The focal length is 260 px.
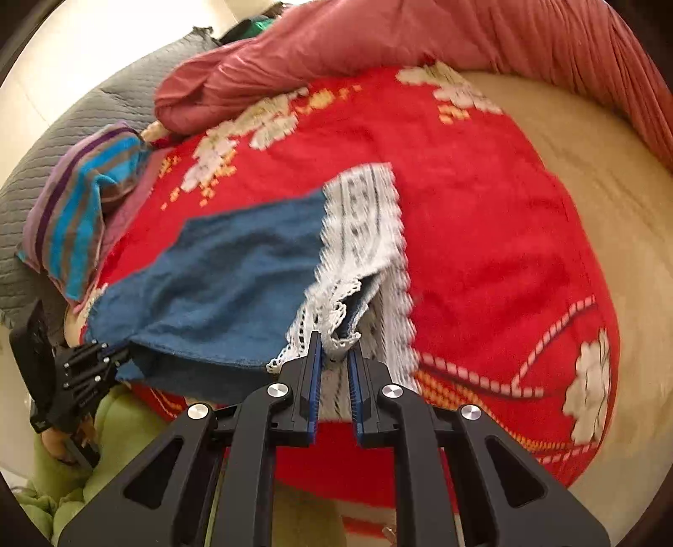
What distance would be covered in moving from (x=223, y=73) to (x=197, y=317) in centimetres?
74.3

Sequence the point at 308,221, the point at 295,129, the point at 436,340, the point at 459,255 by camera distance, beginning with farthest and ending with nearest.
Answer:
the point at 295,129
the point at 308,221
the point at 459,255
the point at 436,340

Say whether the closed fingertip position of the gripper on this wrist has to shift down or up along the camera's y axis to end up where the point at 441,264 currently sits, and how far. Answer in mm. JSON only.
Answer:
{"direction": "up", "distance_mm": 46}

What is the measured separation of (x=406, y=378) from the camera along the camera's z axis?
5.76 inches

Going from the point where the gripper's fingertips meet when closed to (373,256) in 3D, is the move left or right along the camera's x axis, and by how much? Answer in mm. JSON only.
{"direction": "right", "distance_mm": 25}

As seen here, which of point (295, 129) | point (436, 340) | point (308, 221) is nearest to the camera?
point (436, 340)

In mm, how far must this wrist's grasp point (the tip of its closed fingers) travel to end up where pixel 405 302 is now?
65

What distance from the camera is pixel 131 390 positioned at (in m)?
0.281

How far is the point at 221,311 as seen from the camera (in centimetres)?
21.7

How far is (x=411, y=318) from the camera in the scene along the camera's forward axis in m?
0.168

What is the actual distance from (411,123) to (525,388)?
328mm

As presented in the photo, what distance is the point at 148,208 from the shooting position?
0.532m

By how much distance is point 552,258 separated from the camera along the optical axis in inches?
5.72

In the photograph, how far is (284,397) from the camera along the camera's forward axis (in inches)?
2.84

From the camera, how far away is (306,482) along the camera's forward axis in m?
0.153

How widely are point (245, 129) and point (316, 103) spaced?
18.3cm

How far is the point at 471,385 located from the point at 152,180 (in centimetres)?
93.0

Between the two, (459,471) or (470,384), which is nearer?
(459,471)

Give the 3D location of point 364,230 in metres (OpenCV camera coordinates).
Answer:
(0.023, -0.037, 0.201)

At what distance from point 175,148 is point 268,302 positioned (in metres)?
0.815

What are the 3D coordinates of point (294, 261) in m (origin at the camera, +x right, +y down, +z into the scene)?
(-0.035, -0.014, 0.225)

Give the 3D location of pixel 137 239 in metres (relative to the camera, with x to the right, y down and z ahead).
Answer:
(-0.455, -0.087, 0.465)

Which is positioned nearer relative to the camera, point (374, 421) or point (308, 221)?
point (374, 421)

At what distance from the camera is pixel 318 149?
13.69 inches

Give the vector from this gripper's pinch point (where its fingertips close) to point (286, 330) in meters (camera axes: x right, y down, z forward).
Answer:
(-0.035, 0.001, 0.048)

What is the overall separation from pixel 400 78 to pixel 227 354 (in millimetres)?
539

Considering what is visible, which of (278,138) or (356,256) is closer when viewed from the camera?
(356,256)
